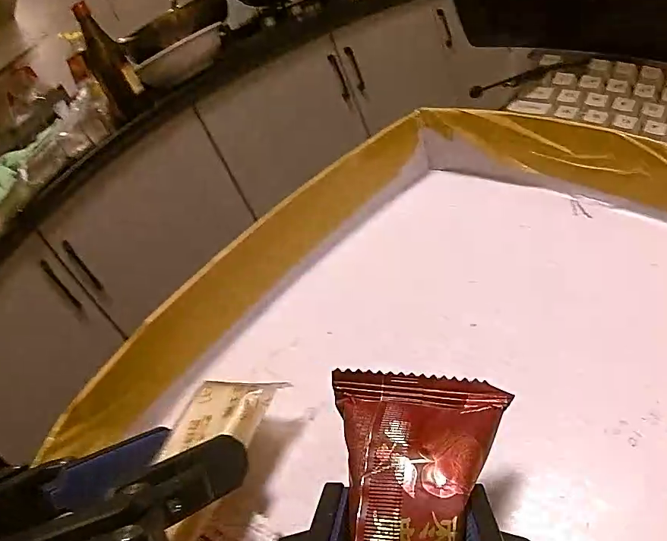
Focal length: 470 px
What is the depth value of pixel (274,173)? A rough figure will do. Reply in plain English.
Pixel (274,173) has a depth from the camera of 105 cm.
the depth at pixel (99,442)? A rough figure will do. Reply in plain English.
Pixel (99,442) is at a depth of 19 cm.
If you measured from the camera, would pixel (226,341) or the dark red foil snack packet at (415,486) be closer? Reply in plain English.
Between pixel (226,341) and the dark red foil snack packet at (415,486), the one closer to the camera is the dark red foil snack packet at (415,486).
